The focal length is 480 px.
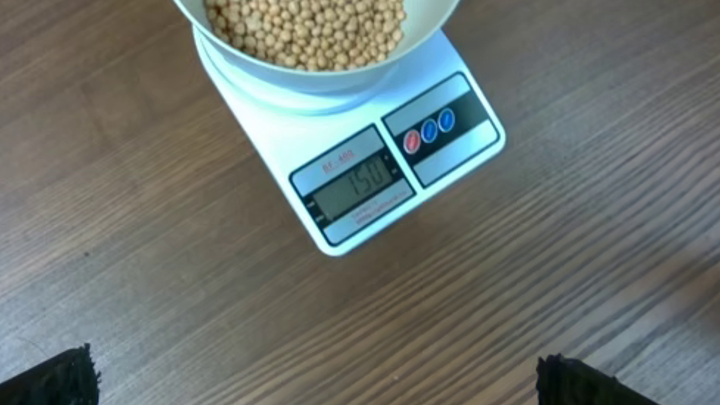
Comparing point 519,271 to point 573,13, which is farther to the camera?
point 573,13

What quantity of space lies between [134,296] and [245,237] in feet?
0.263

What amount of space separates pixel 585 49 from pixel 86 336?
41.1 centimetres

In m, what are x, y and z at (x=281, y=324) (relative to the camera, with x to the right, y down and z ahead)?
(-0.052, 0.081, 0.312)

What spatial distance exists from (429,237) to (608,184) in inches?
5.67

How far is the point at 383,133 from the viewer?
1.046ft

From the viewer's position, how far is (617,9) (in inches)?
15.29

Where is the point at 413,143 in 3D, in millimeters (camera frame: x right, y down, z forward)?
(35, -39, 323)

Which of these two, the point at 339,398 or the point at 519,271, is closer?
the point at 339,398

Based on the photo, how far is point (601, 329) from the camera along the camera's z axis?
34.7cm

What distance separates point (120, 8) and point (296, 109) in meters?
0.153

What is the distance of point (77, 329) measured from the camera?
29.1 cm

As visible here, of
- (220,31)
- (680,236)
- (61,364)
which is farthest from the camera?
(680,236)

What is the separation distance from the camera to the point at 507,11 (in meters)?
0.373

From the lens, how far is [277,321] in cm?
31.2

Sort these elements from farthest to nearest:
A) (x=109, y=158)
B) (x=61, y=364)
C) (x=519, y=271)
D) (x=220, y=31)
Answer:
(x=519, y=271)
(x=109, y=158)
(x=220, y=31)
(x=61, y=364)

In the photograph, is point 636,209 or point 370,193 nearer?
point 370,193

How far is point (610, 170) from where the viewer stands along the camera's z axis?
0.366m

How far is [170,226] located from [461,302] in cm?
20.4

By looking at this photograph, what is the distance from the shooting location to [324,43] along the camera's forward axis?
0.284 meters

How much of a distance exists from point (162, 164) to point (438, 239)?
195 mm

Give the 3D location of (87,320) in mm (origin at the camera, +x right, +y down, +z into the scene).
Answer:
(-174, 75, 293)

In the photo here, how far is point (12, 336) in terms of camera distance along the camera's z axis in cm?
28.4
